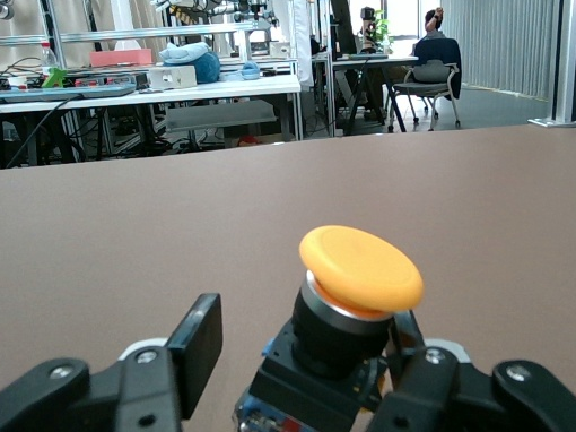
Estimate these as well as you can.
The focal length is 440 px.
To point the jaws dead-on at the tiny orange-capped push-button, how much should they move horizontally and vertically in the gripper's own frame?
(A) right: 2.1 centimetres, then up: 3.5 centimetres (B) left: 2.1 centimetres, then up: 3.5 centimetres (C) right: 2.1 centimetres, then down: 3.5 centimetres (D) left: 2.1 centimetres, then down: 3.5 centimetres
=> (A) right: 2.1 centimetres, then up: 3.5 centimetres
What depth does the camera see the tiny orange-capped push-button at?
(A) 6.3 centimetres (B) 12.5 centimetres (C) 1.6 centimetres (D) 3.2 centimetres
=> (B) 12.5 centimetres
